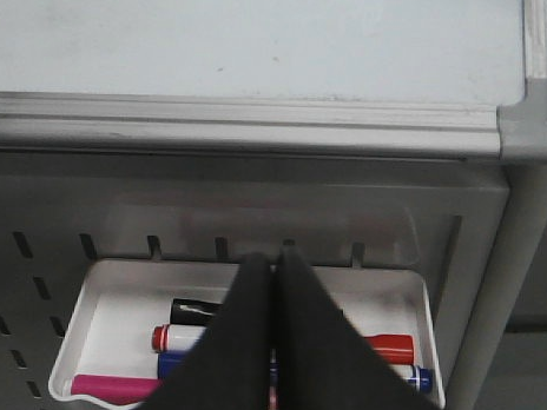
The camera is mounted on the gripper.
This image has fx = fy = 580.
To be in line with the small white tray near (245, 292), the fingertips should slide 0.6 centimetres to the left.
